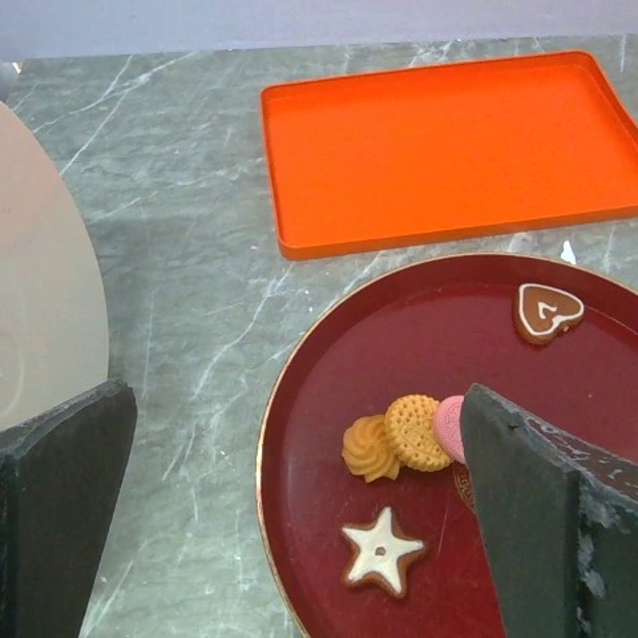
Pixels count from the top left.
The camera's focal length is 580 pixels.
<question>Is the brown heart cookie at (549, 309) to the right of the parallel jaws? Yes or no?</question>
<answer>yes</answer>
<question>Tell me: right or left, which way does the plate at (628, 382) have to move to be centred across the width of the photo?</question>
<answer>left</answer>
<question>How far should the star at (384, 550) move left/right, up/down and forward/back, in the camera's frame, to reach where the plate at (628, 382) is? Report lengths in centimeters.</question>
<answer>right: 16.7 centimetres, then up: 8.5 centimetres, then forward: 6.2 centimetres</answer>
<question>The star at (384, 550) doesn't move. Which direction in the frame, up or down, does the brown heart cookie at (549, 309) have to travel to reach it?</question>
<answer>down</answer>
